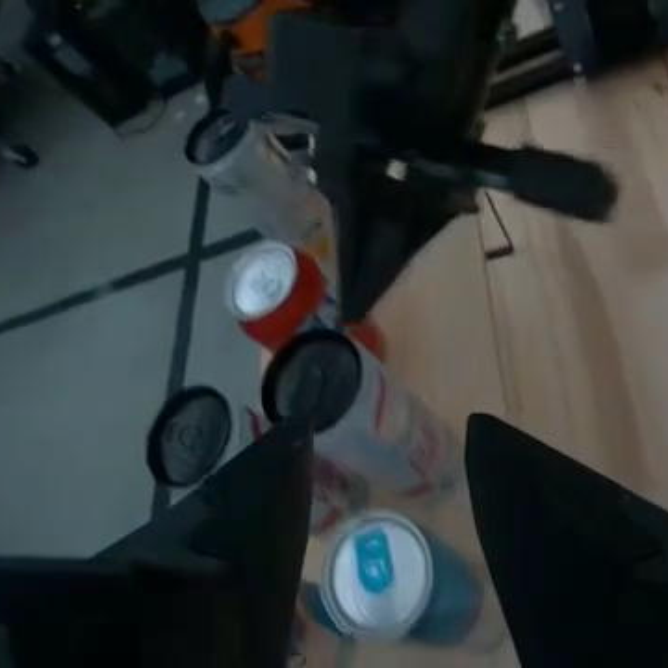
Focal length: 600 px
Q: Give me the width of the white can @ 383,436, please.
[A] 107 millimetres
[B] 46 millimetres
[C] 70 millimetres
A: B
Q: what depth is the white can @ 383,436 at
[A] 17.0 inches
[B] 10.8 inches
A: B
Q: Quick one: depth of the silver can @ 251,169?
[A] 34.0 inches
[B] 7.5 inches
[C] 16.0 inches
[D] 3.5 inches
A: C
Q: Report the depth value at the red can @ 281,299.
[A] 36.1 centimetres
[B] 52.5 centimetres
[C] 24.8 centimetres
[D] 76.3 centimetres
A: A
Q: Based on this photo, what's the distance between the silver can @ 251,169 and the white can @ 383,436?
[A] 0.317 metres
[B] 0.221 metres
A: B
